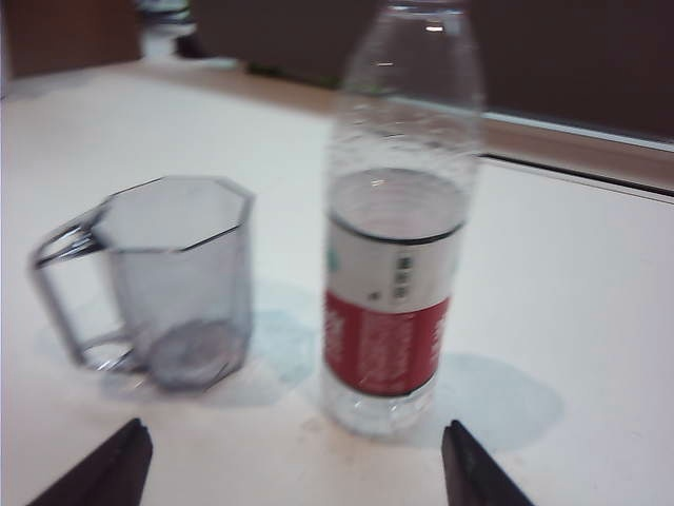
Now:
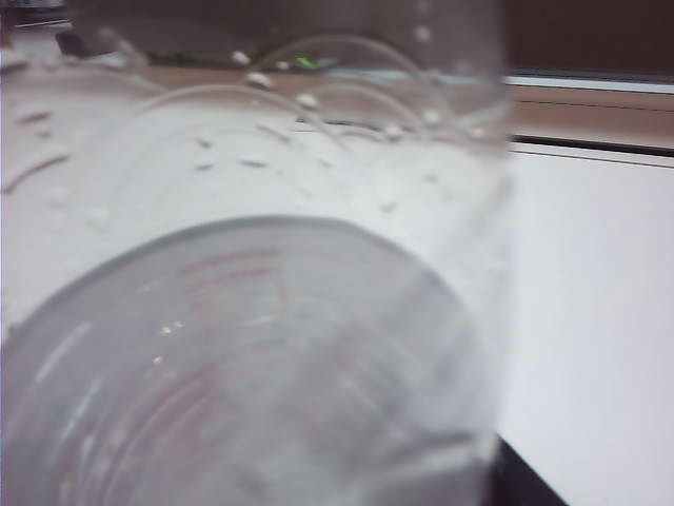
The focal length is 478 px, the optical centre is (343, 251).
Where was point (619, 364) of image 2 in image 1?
[544, 285]
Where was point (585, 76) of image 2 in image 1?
[573, 127]
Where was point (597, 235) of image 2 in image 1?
[552, 225]
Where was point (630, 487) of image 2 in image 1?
[533, 330]
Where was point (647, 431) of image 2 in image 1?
[549, 312]
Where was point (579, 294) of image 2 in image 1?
[531, 252]
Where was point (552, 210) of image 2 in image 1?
[528, 209]
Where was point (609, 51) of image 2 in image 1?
[591, 111]
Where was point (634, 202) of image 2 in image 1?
[582, 211]
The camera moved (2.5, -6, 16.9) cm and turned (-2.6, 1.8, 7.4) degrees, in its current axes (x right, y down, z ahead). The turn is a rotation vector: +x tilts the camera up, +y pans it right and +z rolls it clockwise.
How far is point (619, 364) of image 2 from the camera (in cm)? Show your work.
In image 1: (544, 285)
Lens distortion: small
Without the rotation = (544, 285) rotated by (2.6, -1.8, -7.4) degrees = (528, 238)
Shift in y = 238 − 364 = -126 px
Pixels from centre = 238 − 251 = -13 px
Depth = (focal length × move down − pixels from centre × move ahead) / shift = (478 × (-6) − (-13) × 16.9) / (-126) = (-2868 − (-219.7)) / (-126) = -2648.3 / (-126) = 21.0 cm
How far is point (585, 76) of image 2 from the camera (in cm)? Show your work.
In image 1: (573, 127)
Lens distortion: small
Without the rotation = (573, 127) rotated by (2.6, -1.8, -7.4) degrees = (539, 78)
Shift in x = 539 − 585 = -46 px
Pixels from centre = 539 − 343 = 196 px
Depth = (focal length × move right − pixels from centre × move ahead) / shift = (478 × 2.5 − 196 × 16.9) / (-46) = (1195 − 3312.4) / (-46) = -2117.4 / (-46) = 46.0 cm
